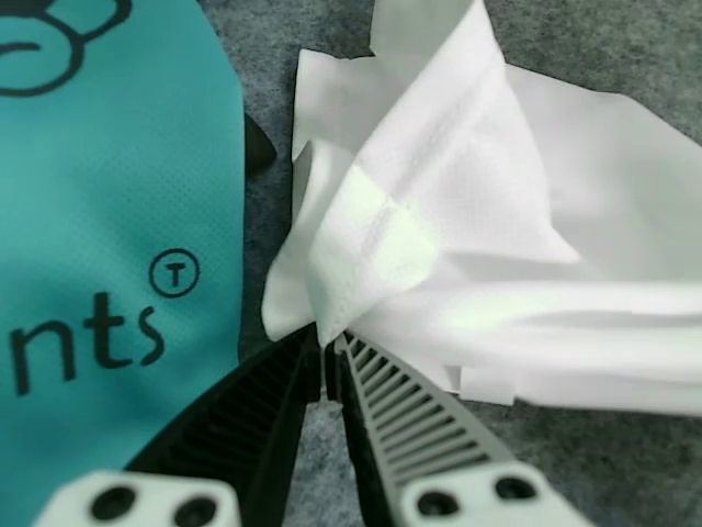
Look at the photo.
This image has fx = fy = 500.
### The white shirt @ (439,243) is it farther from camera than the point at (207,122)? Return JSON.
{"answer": true}

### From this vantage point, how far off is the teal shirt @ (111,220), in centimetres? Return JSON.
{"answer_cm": 10.5}

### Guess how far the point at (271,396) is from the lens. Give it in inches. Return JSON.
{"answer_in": 4.1}

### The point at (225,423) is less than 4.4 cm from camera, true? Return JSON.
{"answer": false}

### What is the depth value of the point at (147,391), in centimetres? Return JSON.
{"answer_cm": 11.6}

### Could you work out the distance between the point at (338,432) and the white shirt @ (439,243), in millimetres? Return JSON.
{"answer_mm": 63}

